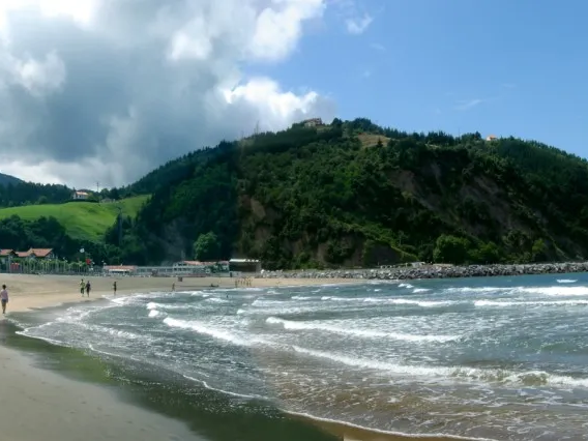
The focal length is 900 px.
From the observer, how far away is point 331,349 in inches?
685

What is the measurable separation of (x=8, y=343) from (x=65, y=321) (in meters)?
9.51

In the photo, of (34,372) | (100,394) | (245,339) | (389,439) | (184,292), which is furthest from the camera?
(184,292)

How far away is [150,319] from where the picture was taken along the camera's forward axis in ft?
95.8

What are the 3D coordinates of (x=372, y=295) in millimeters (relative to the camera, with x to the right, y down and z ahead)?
(4331, 4074, 48853)

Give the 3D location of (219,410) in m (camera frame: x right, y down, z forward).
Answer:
(-0.83, 2.19, 10.47)

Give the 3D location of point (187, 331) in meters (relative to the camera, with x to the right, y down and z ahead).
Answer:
(-2.65, 2.83, 23.13)

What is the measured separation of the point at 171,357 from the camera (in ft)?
54.3

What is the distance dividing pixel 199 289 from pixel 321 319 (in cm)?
4205

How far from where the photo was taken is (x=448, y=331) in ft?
66.6

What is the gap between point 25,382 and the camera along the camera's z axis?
12.2m

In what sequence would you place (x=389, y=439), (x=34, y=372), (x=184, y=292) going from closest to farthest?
(x=389, y=439)
(x=34, y=372)
(x=184, y=292)

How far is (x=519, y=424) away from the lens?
30.4ft

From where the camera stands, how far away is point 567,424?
918 cm

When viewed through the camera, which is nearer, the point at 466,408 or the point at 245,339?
the point at 466,408

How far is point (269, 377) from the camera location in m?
13.5

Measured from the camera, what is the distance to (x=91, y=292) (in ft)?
199

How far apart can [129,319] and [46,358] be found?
13.6m

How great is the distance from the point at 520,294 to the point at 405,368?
26.9 metres

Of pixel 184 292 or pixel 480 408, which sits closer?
pixel 480 408

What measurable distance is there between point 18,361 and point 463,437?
8.80 m

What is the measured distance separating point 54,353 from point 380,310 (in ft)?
51.2

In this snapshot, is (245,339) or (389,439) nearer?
(389,439)
